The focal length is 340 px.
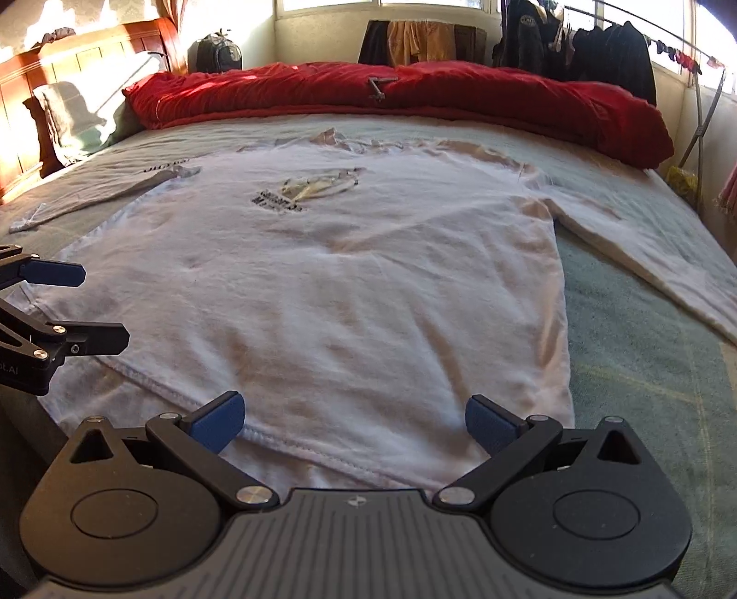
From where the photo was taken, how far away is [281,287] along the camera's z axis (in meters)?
0.22

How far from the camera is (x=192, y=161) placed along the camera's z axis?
0.49 metres

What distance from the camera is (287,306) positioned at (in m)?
0.20

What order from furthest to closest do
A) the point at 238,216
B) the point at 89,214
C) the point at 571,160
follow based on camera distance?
the point at 571,160
the point at 89,214
the point at 238,216

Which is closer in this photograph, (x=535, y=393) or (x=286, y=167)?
(x=535, y=393)

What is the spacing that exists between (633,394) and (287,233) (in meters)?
0.27

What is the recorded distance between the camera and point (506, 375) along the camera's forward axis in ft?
0.54

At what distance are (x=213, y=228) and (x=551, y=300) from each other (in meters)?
0.28

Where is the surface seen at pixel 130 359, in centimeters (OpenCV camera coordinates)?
(-13.6, 2.5, 17.4)

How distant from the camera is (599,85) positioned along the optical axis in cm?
60.6

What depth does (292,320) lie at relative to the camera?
0.20 meters

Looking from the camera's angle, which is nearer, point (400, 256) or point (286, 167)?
point (400, 256)

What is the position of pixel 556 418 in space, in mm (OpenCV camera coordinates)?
(95, 48, 138)

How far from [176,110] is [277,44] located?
187.3 cm

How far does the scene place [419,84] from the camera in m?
0.66

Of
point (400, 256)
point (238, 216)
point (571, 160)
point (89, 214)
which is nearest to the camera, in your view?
point (400, 256)

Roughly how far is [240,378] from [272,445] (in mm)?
42

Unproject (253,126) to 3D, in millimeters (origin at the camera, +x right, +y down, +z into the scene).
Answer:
(-239, -440, 686)

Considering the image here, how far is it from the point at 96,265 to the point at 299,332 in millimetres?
229

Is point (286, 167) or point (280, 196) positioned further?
point (286, 167)

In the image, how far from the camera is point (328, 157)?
1.390ft

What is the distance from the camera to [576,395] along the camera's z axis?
15.3 centimetres

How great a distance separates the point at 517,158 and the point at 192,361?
1.681 ft
